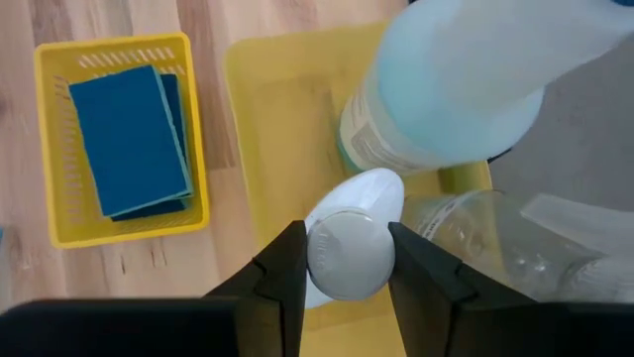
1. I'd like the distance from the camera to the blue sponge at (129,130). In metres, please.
Depth: 0.246 metres.
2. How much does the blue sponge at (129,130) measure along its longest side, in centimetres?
Roughly 10.6 centimetres at its longest.
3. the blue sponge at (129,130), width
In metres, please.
Best guess: 0.068 metres.
